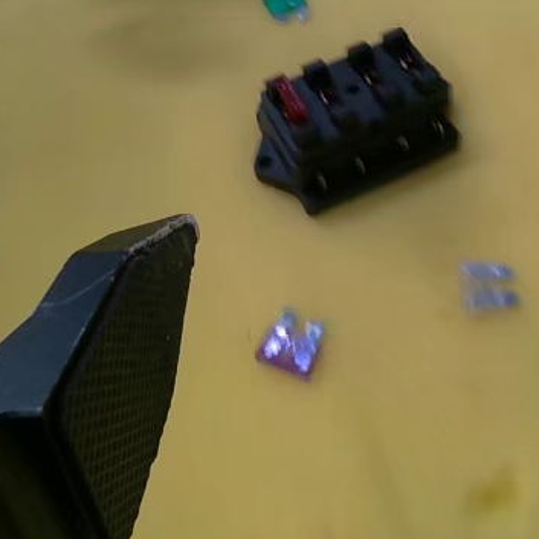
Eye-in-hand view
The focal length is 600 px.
<question>Where, right or left, would the black fuse box near [364, 118] be in a top-bottom flipped copy of the picture?</question>
<answer>right</answer>
<question>With a gradient filter shading the lower part of the frame, which of the green fuse near [284, 3] or the purple fuse near [289, 348] receives heavier shading?</question>
<answer>the purple fuse</answer>
